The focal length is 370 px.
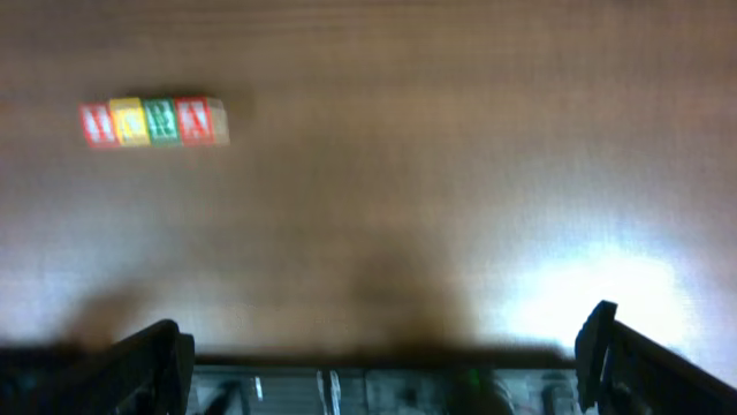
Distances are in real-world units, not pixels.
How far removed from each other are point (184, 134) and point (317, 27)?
0.489ft

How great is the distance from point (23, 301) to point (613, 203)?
24.05 inches

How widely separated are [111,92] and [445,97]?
0.315 metres

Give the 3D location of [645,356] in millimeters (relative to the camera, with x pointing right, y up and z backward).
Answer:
(56, -30, -74)

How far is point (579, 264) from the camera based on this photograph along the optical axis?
342mm

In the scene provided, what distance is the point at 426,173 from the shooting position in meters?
0.340

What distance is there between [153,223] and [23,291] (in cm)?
18.0

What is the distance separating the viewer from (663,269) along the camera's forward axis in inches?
13.21

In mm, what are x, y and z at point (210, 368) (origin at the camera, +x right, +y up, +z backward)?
(-165, -172, -395)

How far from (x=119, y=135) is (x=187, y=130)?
0.214 ft

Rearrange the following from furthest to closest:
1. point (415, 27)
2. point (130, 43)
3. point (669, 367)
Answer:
point (130, 43), point (415, 27), point (669, 367)

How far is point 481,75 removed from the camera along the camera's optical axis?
1.051 ft

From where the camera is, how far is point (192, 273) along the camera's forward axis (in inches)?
15.01

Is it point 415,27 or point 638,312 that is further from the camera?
point 638,312

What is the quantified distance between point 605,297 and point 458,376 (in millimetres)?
343

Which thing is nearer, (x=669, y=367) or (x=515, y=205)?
(x=669, y=367)

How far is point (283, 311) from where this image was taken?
0.379m

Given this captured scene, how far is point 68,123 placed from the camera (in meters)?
0.364

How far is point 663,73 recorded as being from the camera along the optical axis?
1.006ft

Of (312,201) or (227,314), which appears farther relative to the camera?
(227,314)

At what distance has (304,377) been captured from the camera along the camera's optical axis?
2.72 inches

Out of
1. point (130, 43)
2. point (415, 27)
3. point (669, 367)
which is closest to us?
point (669, 367)

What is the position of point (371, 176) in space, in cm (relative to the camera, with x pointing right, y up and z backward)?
(0.6, 2.7, -34.5)
